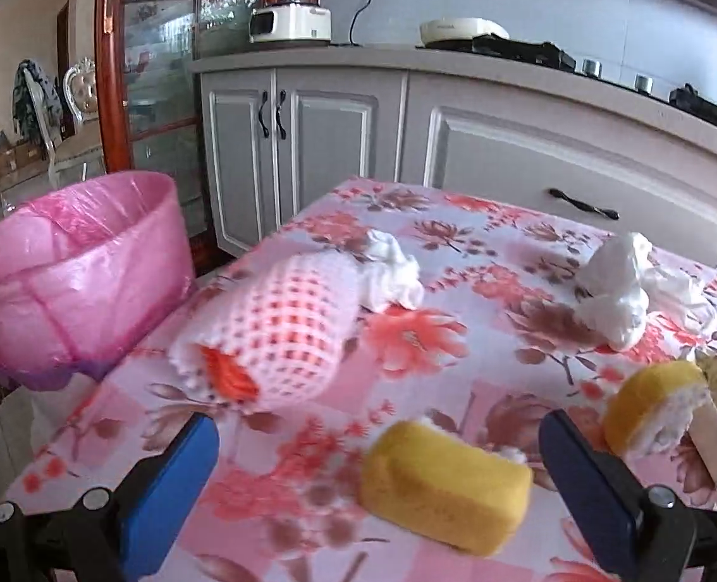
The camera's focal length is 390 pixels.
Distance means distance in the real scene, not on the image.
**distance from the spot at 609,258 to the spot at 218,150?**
117.5 centimeters.

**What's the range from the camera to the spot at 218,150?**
115.4 centimeters.

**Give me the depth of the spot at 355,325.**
27.8 centimeters.

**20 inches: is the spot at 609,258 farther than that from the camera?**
No.

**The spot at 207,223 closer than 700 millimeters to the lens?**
No.

